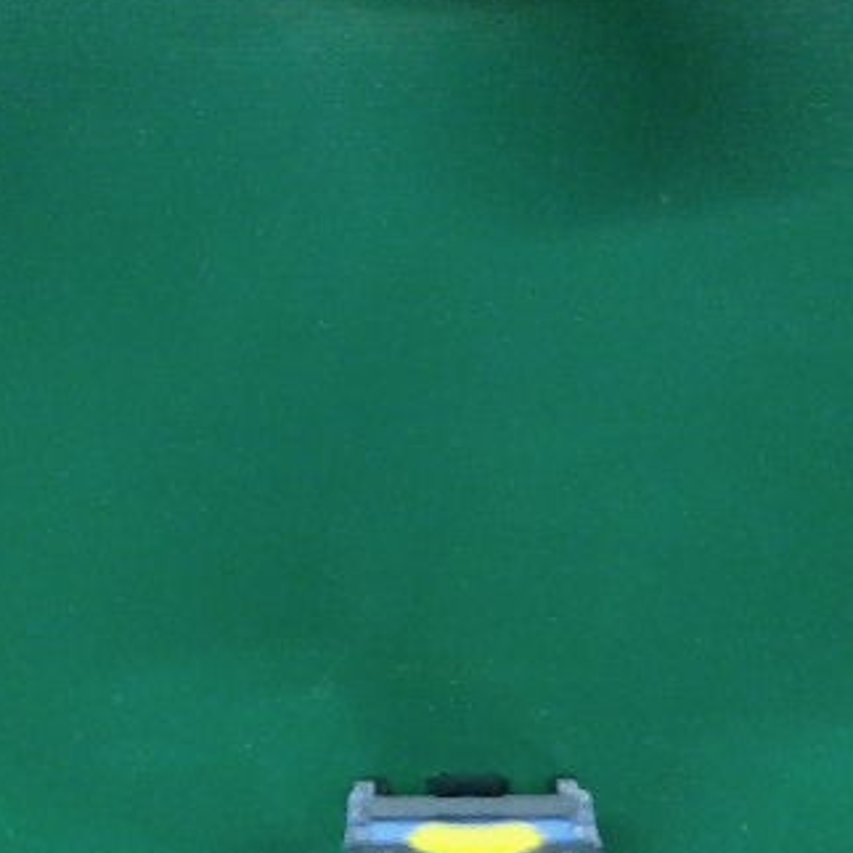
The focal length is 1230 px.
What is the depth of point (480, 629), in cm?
15.6
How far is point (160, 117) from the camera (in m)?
0.15
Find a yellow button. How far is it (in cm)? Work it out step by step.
Pixel: (446, 841)
Opposite edges: (409, 843), (541, 843)
Size in pixels = 541 - 409 = 132 px
Actual size ≈ 1.5 cm
Distance = focal length × actual size / size in pixels = 1230 × 1.5 / 132 = 14.0 cm
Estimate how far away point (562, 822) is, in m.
0.14
